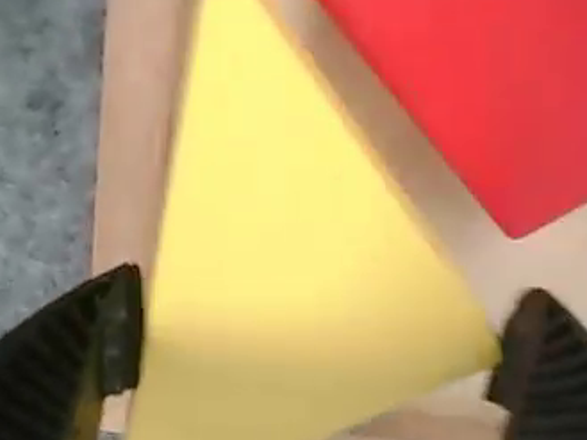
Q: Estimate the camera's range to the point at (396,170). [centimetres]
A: 14.1 centimetres.
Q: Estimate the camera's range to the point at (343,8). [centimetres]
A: 11.7 centimetres.
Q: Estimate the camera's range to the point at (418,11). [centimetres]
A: 11.9 centimetres.
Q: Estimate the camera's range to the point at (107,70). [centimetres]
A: 12.2 centimetres.
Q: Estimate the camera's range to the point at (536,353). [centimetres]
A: 11.0 centimetres.
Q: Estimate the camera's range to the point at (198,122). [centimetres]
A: 10.4 centimetres.
